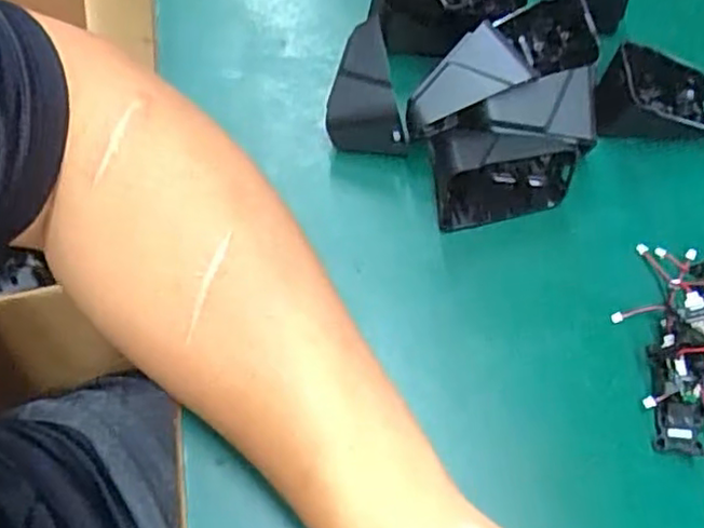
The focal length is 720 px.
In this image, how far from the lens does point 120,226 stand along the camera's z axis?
11.24 inches

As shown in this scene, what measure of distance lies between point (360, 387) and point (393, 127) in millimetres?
153

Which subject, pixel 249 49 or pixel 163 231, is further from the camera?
pixel 249 49

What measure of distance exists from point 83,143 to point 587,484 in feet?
0.883

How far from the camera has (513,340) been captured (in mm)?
354

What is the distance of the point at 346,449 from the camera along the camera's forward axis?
26.9cm

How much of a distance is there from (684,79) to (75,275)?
12.99 inches

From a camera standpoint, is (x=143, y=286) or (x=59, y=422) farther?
(x=59, y=422)

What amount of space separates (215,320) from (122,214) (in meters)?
0.055

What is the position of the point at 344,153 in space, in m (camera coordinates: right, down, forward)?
(-0.004, -0.060, 0.392)

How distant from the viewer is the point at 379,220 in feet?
1.249

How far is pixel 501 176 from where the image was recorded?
15.14 inches

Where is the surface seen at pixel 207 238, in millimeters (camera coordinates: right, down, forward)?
(-57, -10, 288)

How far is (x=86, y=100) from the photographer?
287mm

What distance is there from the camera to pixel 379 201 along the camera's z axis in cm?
38.7

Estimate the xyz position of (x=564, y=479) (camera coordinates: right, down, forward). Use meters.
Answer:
(0.101, 0.103, 0.340)

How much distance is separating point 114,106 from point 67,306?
0.253 m

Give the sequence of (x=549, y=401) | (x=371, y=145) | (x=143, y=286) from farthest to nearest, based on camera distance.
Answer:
(x=371, y=145)
(x=549, y=401)
(x=143, y=286)

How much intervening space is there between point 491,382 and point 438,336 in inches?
1.34

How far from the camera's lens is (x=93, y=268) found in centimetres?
28.8

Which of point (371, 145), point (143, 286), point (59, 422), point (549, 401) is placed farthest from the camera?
point (59, 422)

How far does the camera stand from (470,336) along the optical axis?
356mm
